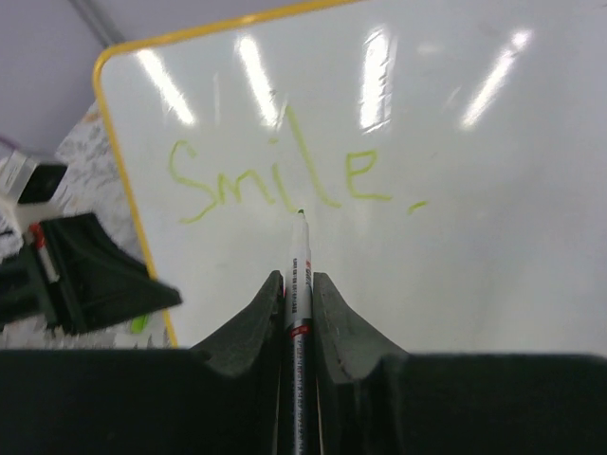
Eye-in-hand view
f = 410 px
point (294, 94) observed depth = 26.4 cm
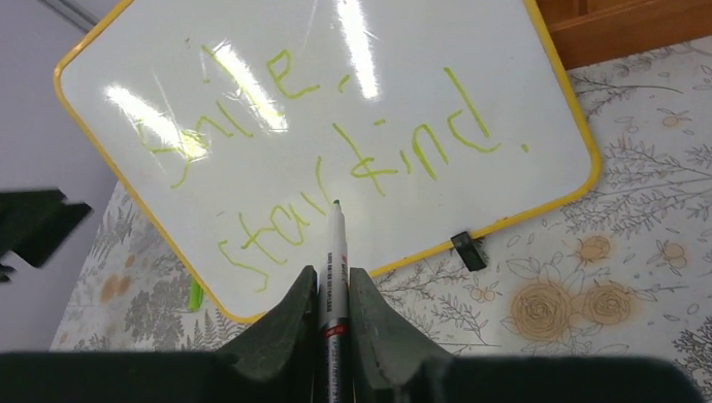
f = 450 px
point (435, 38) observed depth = 28.5 cm
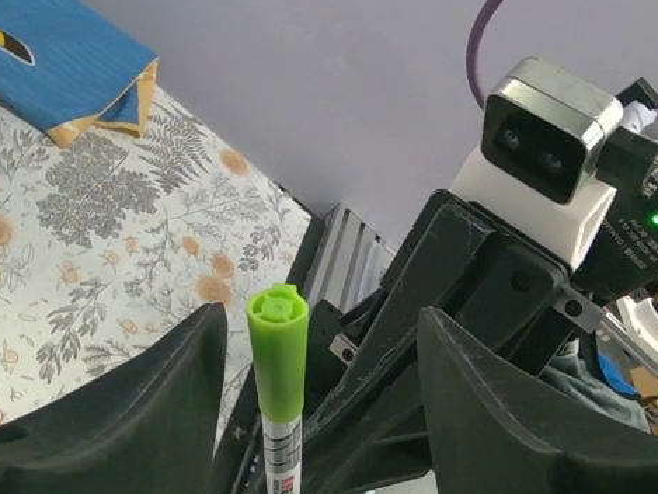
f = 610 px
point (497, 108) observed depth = 21.4 cm
